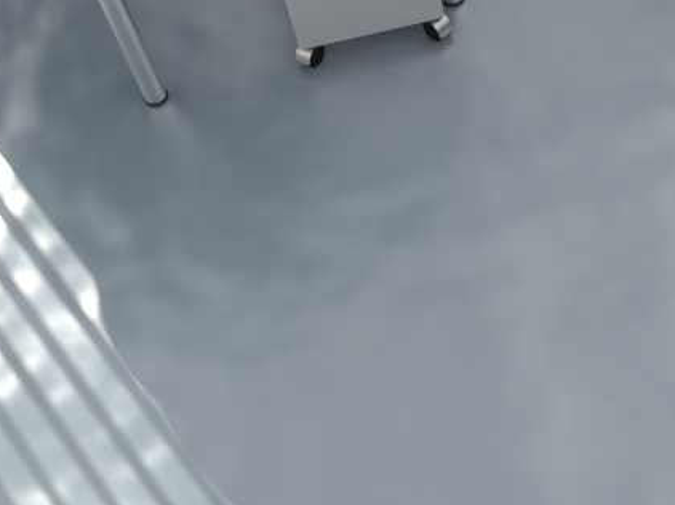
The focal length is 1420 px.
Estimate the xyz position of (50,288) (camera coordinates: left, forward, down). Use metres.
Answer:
(0.66, 3.24, 0.08)

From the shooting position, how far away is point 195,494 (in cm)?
292

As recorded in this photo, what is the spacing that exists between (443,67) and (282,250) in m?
0.60

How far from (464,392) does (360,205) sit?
527 millimetres

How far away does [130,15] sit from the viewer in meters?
3.20

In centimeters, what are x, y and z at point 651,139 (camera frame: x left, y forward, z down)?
(-70, 317, -25)

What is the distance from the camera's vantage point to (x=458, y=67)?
3.36 m

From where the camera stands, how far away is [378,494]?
112 inches

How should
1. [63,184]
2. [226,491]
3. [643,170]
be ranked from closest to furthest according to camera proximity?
[226,491] < [643,170] < [63,184]

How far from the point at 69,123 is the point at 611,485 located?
158 cm

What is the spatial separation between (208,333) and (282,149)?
0.50 metres

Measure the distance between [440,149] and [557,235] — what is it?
1.16 ft

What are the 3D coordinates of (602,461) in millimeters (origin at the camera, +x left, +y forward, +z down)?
(-521, 2812, 411)

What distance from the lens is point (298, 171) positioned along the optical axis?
3.29 meters

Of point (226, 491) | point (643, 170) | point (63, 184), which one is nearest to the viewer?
point (226, 491)

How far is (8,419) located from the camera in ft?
10.1

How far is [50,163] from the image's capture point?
11.2ft

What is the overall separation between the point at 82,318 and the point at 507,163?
1.02 metres

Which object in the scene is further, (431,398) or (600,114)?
(600,114)

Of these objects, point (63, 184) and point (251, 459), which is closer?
point (251, 459)

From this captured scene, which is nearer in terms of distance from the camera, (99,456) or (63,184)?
(99,456)

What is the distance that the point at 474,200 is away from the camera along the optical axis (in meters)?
3.17

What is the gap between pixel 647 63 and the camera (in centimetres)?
328
